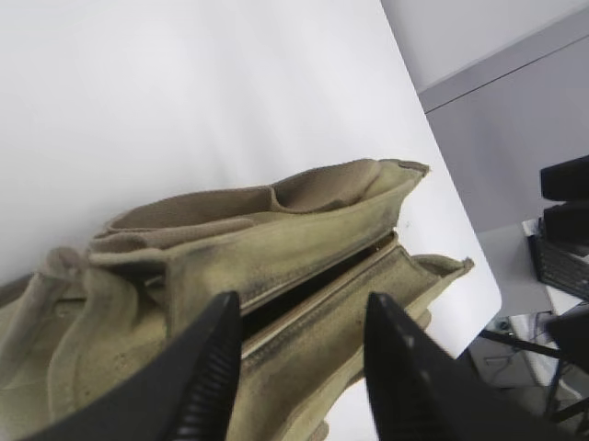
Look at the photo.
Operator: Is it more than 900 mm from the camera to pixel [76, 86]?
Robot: No.
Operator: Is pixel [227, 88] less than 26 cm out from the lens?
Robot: No.
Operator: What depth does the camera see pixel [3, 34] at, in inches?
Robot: 13.3 in.
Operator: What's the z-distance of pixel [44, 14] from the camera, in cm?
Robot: 36.8 cm.
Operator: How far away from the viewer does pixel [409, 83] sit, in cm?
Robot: 77.6 cm.
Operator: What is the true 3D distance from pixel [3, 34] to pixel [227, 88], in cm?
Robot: 20.4 cm.
